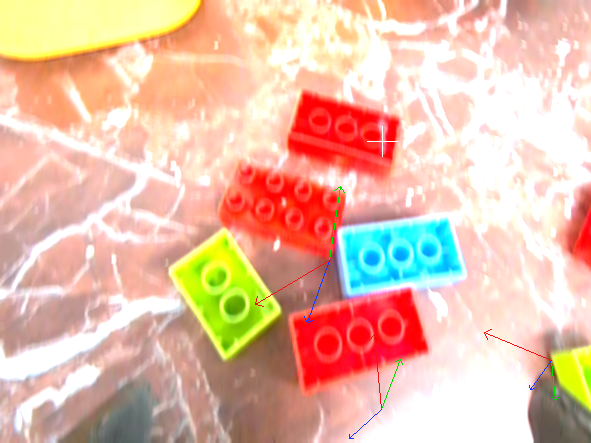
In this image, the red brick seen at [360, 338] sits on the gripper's right.
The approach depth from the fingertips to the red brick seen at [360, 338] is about 7.6 centimeters.
